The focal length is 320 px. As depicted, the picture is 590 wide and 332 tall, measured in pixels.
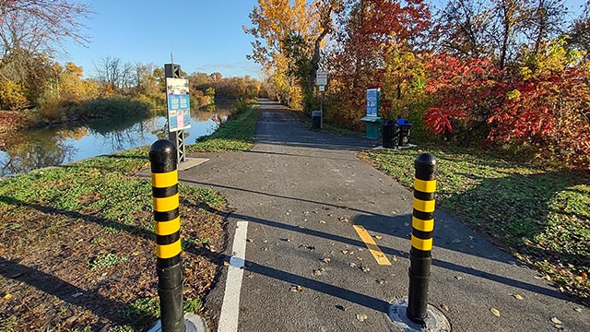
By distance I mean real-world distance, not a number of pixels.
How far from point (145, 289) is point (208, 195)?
2853mm

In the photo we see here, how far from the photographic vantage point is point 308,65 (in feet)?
78.9

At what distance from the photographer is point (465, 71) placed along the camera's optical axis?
10.4 m

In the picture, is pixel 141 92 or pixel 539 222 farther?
pixel 141 92

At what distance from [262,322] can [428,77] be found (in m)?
12.3

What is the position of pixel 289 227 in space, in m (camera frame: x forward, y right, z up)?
(4.41, -0.07, -0.85)

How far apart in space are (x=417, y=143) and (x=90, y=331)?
11678mm

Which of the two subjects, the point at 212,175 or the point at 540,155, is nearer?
the point at 212,175

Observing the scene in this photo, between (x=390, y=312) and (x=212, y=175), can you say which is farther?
(x=212, y=175)

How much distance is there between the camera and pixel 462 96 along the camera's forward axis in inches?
406

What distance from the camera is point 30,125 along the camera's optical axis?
24.3 meters

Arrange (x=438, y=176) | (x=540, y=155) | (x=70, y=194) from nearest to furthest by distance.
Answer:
(x=70, y=194) → (x=438, y=176) → (x=540, y=155)

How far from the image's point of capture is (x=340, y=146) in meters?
11.8

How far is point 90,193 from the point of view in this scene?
18.8 ft

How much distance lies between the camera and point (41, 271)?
322 cm

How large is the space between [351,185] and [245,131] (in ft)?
33.9

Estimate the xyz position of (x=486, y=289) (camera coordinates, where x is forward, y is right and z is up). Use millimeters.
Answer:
(3041, 1832, -1178)

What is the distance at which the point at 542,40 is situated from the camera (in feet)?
37.1

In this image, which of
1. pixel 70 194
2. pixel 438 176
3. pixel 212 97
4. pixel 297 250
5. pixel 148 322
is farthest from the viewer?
pixel 212 97

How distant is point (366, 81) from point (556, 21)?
742 cm

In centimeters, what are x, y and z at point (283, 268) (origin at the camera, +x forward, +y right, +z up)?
(333, -12, -108)

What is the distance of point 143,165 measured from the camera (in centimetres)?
824

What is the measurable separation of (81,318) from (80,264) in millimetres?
1008
